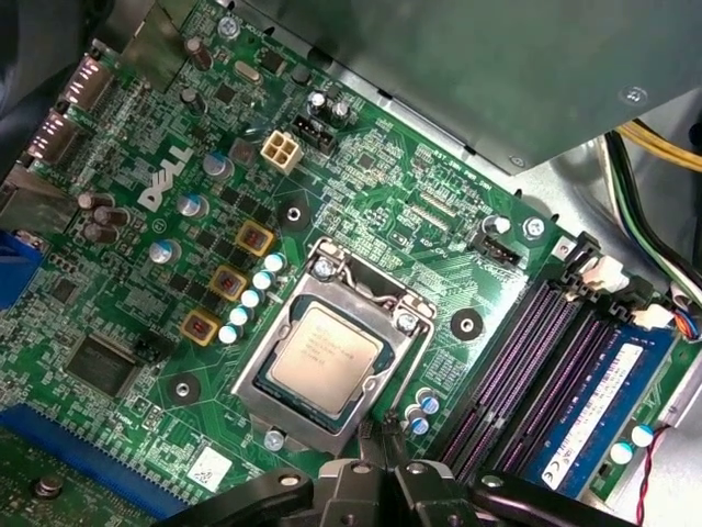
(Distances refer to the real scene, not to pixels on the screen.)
- distance the point at (555, 390) to the point at (136, 127): 18 cm
- d(the point at (624, 286), the point at (459, 18)): 11 cm
- estimated 3D distance, the point at (406, 141) to the point at (436, 68): 3 cm
- the point at (555, 390) depth beyond the point at (459, 18): 5 cm
- farther target (the point at (136, 127), the point at (436, 68)): the point at (136, 127)
- camera depth of the point at (406, 141): 16 cm
